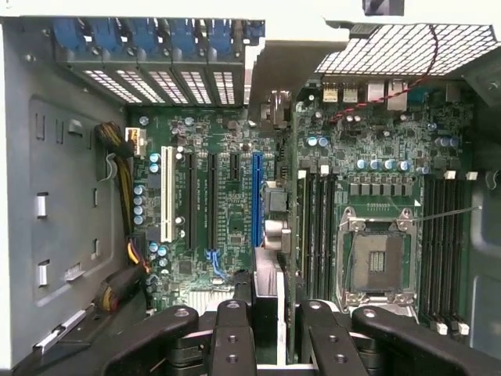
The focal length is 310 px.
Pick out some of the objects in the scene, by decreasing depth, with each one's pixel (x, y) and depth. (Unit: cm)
green computer motherboard: [359, 186]; 28.5 cm
blue cable: [212, 255]; 27.9 cm
black cable bundle: [116, 288]; 22.1 cm
black cable bundle: [109, 134]; 21.6 cm

